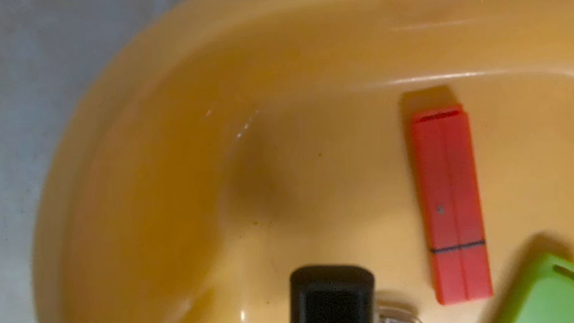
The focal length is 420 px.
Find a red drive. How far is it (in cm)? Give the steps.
Location: (443, 154)
Edge pixels: (437, 109), (463, 300)
Size in pixels = √((463 − 437)² + (300 − 109)²) = 193 px
Actual size ≈ 5.6 cm
Distance = focal length × actual size ÷ size in pixels = 420 × 5.6 ÷ 193 = 12.2 cm
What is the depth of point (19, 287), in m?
0.140
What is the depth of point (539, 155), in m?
0.131
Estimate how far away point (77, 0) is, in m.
0.127
